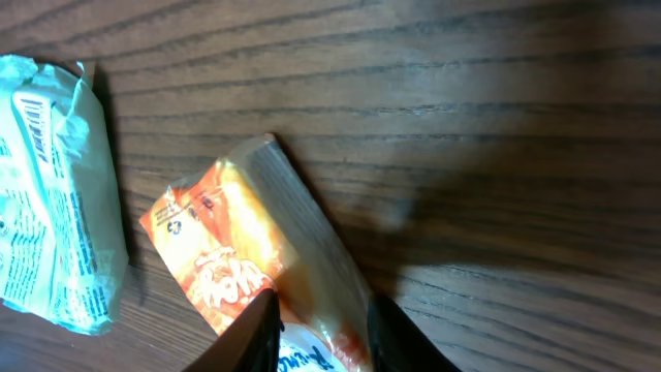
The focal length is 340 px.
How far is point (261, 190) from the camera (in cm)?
9.4
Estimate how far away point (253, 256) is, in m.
0.09
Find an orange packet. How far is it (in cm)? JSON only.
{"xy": [244, 238], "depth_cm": 9.4}
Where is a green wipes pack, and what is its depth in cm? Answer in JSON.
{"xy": [63, 248], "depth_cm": 14.4}
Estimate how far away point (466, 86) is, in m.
0.08
